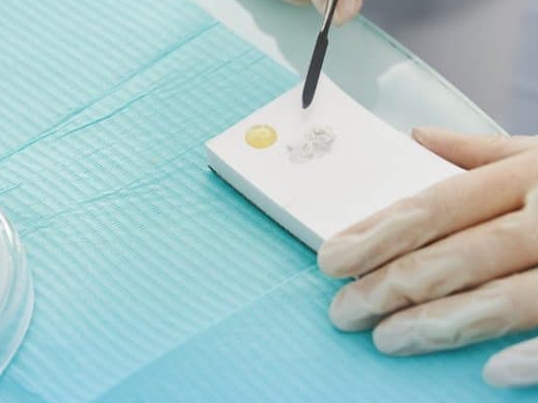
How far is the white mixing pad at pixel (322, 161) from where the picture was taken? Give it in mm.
576
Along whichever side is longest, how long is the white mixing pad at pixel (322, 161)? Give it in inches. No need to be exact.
3
